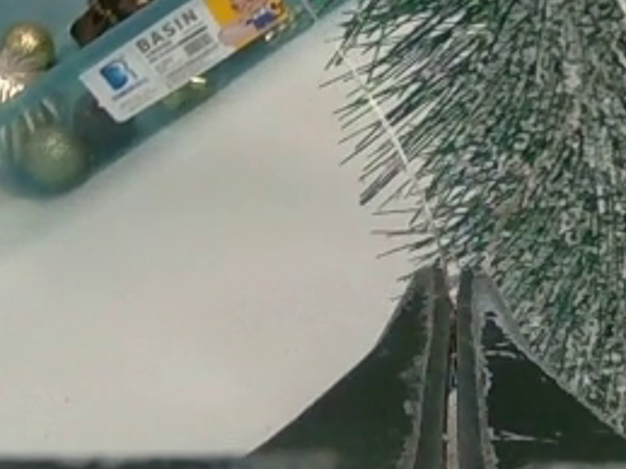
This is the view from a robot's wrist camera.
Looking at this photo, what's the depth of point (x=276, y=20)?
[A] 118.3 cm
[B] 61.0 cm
[B] 61.0 cm
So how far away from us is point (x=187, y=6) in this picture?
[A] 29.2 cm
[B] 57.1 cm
[B] 57.1 cm
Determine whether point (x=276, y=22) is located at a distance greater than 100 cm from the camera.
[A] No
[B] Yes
[A] No
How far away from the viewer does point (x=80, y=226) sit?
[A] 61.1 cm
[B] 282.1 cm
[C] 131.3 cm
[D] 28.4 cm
[A] 61.1 cm
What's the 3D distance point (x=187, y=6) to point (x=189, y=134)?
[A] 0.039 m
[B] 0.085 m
[B] 0.085 m
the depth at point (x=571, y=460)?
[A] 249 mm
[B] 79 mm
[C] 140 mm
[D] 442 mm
[B] 79 mm
